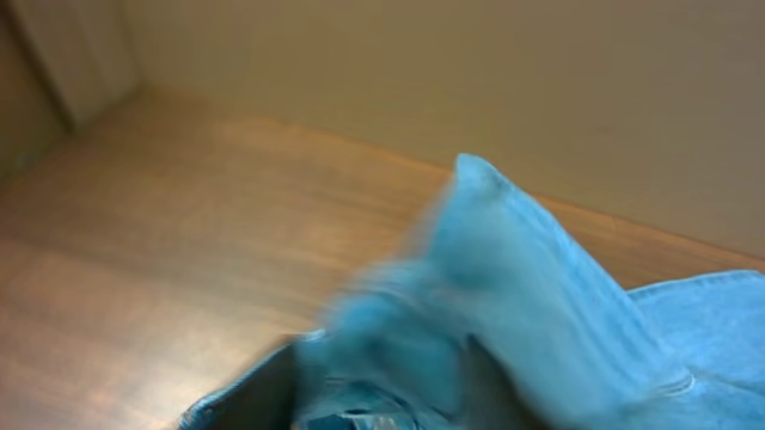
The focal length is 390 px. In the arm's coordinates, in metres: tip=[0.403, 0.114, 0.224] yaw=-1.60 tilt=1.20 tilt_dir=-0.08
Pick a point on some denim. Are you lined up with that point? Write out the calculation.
Denim: at (641, 358)
Where the gripper would land if it went straight down: below the image
Error right in the image ≈ 0.268 m
Error up in the image ≈ 0.104 m
Image right, in the arm's axes = (cos(yaw), sin(yaw)) = (cos(-1.60), sin(-1.60)) = (-0.029, -1.000)
Image up, in the arm's axes = (-sin(yaw), cos(yaw)) = (1.000, -0.029)
Move = error right × image right + error up × image up = 0.268 × (-0.029, -1.000) + 0.104 × (1.000, -0.029) = (0.096, -0.271) m
Target = tip + move = (0.403, 0.114) + (0.096, -0.271) = (0.499, -0.157) m
Length of the move = √(0.096² + (-0.271)²) = 0.288 m
Lined up (within 0.02 m)? 0.288 ≥ 0.02, so no
